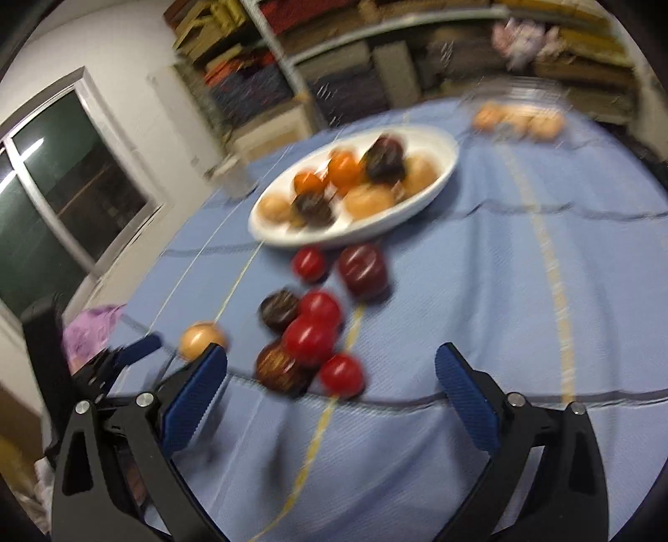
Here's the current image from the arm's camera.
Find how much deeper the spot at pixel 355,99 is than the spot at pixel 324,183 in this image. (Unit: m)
~0.822 meters
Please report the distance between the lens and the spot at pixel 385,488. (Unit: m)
~0.099 meters
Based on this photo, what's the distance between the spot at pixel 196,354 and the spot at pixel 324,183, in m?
~0.227 meters
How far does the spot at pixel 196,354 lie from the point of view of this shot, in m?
~0.196 meters
